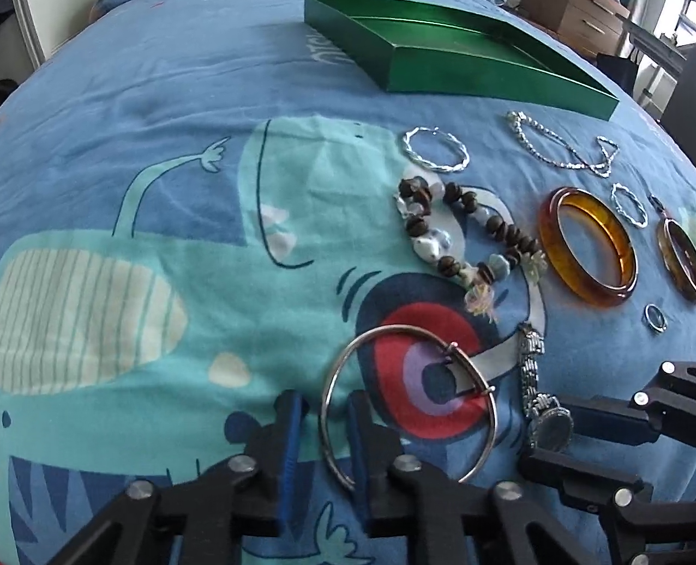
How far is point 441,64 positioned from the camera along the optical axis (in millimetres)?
186

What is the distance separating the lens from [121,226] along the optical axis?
0.13 m

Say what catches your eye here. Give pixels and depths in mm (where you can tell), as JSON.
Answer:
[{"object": "thin silver bangle", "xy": [409, 400]}, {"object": "blue whale-print bedspread", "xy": [123, 163], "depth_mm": 154}, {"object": "amber bangle", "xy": [586, 247]}, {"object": "open green box", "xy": [461, 51]}, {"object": "silver chain", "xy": [559, 149]}, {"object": "brown bead bracelet", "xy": [466, 234]}]

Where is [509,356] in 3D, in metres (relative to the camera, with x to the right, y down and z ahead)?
(0.068, 0.029, 0.125)

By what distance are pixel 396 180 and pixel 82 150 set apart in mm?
207

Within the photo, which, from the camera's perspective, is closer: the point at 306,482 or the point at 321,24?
the point at 306,482

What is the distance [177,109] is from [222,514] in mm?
225

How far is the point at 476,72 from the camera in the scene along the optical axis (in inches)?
7.72

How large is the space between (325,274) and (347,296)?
0.042 feet

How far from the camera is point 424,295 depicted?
0.13 m

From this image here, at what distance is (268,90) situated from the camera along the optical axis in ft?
0.63

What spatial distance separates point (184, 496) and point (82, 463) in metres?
0.07

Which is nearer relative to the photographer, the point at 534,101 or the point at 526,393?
the point at 526,393

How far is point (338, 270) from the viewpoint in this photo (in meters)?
0.14

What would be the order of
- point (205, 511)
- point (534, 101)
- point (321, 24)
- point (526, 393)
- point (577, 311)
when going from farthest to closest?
point (321, 24) → point (534, 101) → point (577, 311) → point (526, 393) → point (205, 511)

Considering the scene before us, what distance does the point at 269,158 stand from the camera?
0.16 m

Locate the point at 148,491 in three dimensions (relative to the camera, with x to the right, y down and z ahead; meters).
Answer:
(-0.047, 0.049, 0.057)

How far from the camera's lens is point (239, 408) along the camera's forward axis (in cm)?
10.5
